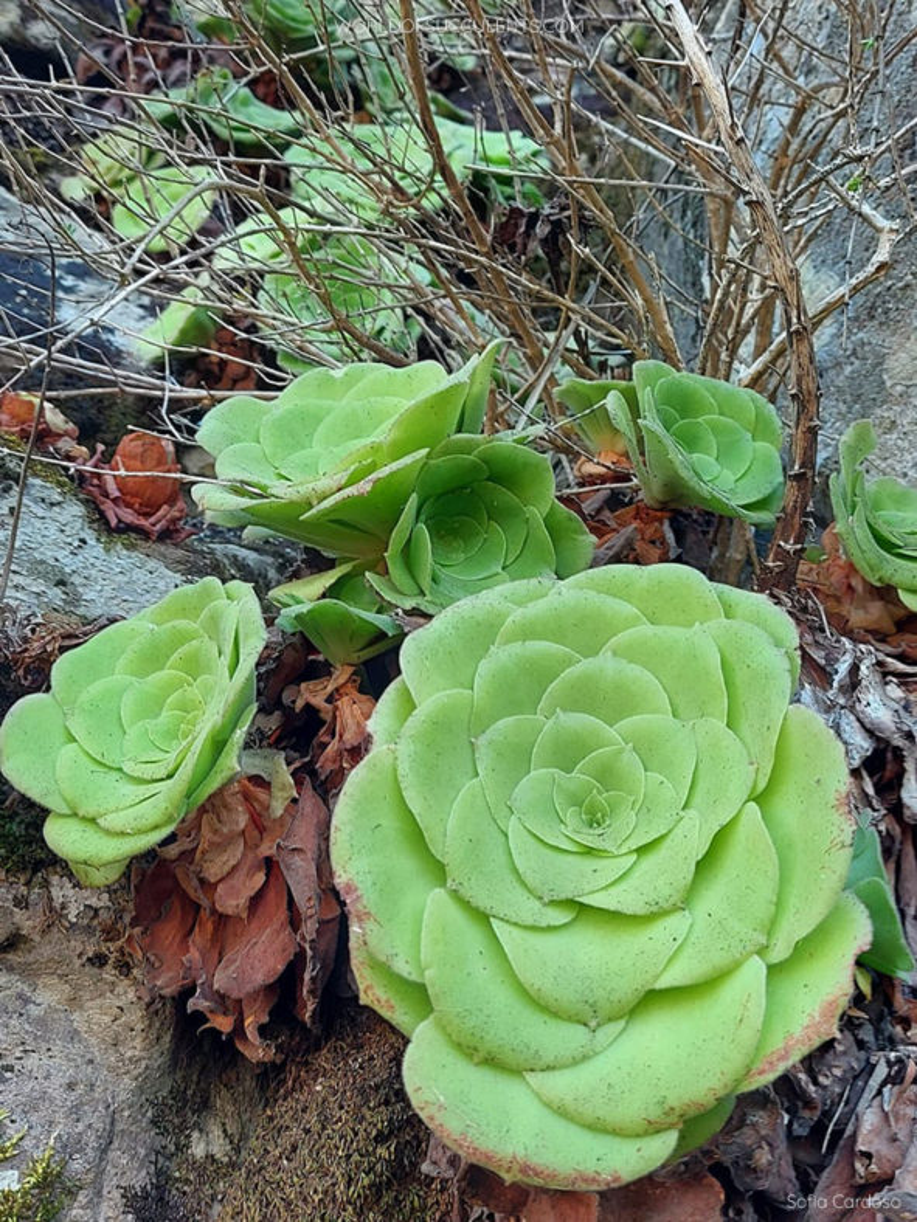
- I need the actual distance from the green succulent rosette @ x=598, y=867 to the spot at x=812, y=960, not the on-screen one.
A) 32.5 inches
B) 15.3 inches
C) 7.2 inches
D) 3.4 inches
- D) 3.4 inches
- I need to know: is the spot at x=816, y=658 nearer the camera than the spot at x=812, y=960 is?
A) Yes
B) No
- B) No
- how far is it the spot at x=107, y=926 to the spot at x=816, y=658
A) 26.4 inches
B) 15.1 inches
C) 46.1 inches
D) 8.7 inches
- B) 15.1 inches
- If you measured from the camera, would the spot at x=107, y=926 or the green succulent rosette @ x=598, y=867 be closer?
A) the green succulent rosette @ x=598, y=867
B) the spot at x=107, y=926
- A) the green succulent rosette @ x=598, y=867
